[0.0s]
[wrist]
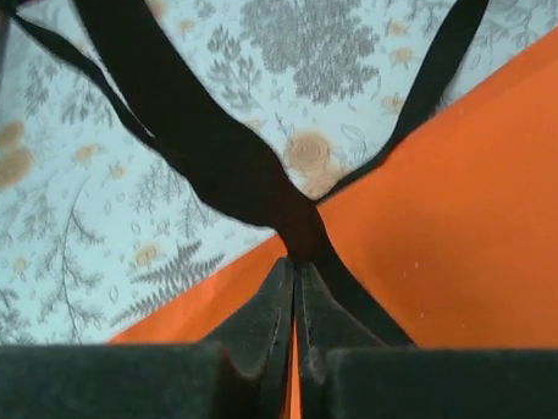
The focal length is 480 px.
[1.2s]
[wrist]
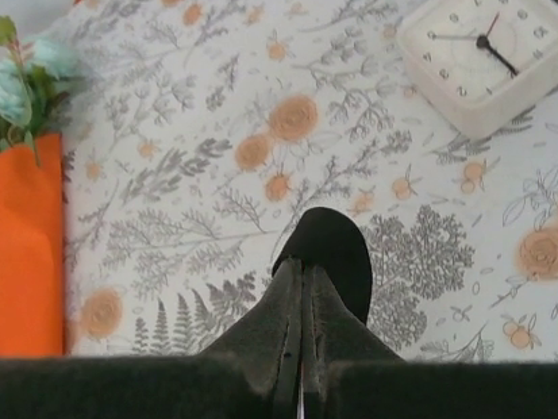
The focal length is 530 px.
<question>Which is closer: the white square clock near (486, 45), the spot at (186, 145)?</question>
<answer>The white square clock near (486, 45)</answer>
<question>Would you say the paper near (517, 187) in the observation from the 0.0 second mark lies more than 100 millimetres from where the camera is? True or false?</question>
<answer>True</answer>
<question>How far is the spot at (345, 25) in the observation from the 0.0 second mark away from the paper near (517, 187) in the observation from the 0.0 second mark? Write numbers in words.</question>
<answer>Two hundred thirteen millimetres</answer>
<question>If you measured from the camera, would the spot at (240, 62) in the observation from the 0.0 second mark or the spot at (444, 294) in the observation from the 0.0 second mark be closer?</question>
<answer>The spot at (444, 294) in the observation from the 0.0 second mark</answer>
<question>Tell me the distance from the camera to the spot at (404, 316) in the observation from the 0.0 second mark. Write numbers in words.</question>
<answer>One hundred eighty-seven millimetres</answer>
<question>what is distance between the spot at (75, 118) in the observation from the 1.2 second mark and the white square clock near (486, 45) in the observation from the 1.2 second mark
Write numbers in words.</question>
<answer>Three hundred seventy-six millimetres</answer>
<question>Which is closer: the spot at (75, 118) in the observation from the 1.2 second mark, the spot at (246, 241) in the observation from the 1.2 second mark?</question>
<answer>The spot at (246, 241) in the observation from the 1.2 second mark</answer>
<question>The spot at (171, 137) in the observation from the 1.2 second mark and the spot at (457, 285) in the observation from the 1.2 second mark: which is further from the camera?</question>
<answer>The spot at (171, 137) in the observation from the 1.2 second mark</answer>
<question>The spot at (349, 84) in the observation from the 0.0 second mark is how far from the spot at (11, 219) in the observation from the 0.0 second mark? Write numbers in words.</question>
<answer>Two hundred sixty-two millimetres</answer>
